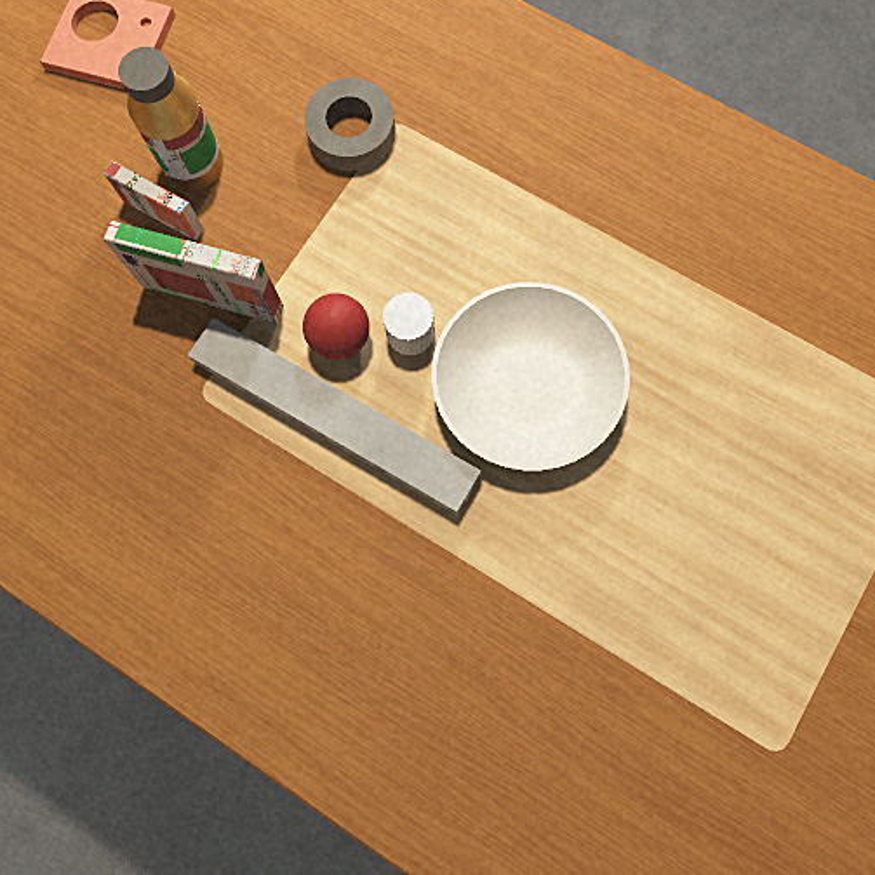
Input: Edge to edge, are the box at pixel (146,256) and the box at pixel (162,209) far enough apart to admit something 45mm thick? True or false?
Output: false
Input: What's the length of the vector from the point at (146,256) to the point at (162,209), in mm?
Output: 60mm
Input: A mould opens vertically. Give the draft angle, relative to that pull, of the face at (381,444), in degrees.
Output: 90 deg
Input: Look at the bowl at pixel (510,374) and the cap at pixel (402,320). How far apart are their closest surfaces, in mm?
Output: 7mm
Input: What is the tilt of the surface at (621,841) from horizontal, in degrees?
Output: 0 deg
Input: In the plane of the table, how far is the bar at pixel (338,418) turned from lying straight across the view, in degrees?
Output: 31 deg
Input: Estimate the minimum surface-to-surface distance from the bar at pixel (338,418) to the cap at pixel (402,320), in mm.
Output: 44mm
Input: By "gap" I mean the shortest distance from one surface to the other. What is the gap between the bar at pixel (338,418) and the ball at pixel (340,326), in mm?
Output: 12mm
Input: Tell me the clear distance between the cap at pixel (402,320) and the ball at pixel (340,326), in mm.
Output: 9mm
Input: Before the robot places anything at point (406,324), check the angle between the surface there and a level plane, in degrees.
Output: 0 deg
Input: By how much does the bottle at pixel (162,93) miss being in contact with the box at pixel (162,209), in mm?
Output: 17mm
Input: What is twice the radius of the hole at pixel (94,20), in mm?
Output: 34mm
